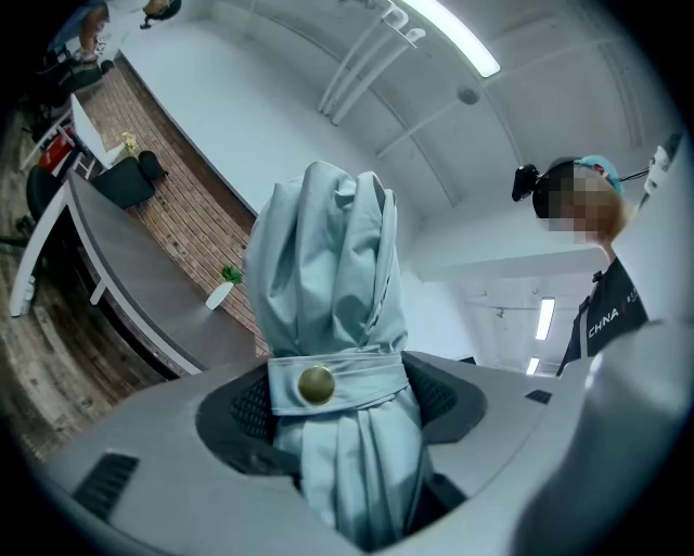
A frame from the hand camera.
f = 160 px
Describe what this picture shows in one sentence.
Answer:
A gripper holds a folded light blue-grey umbrella in an office-like room with tables, chairs, a brick-patterned wall section and a person in a dark top at the right.
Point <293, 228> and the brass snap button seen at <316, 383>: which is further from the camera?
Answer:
point <293, 228>
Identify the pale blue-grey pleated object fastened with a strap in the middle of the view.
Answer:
It is a folded umbrella.
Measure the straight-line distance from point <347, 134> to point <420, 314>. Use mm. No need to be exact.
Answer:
approximately 2193 mm
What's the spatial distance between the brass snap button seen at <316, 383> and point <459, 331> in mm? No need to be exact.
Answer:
approximately 3356 mm
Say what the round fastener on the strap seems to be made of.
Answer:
Brass-coloured metal
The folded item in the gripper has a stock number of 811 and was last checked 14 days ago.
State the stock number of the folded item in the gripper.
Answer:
811
